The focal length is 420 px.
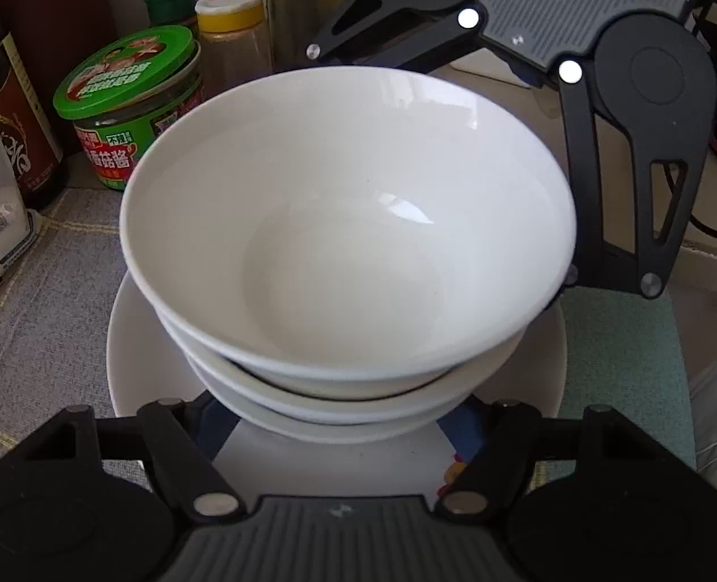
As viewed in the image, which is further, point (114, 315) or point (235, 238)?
point (114, 315)

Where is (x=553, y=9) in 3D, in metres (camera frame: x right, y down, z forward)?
(0.063, -0.088, 0.102)

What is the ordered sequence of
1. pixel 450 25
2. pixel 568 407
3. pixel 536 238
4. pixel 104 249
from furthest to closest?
pixel 104 249 > pixel 568 407 > pixel 450 25 > pixel 536 238

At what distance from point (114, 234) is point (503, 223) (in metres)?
0.230

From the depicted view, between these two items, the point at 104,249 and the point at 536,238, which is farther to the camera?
the point at 104,249

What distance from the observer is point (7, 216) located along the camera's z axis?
0.195 m

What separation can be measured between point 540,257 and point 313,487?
4.79 inches

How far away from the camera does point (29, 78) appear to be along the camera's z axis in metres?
0.203

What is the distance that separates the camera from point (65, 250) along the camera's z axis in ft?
0.742

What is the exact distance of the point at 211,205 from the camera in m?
0.118

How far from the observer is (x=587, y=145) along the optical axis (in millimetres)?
108

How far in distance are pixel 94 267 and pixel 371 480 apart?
0.197m

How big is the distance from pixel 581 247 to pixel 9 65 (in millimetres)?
321

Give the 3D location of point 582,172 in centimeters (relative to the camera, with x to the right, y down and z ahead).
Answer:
(6.8, -3.5, 11.1)

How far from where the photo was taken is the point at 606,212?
26.4 centimetres

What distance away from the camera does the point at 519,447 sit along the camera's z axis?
0.080 m

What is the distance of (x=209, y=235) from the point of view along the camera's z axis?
0.116m

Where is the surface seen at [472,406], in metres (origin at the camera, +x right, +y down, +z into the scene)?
(0.030, 0.031, 0.108)

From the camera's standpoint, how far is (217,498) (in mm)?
61

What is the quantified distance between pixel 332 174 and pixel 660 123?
0.108 metres

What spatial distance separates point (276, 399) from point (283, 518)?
2.5cm

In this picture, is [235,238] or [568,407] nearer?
[235,238]

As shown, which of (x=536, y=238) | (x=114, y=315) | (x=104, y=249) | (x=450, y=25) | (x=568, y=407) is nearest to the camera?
(x=536, y=238)
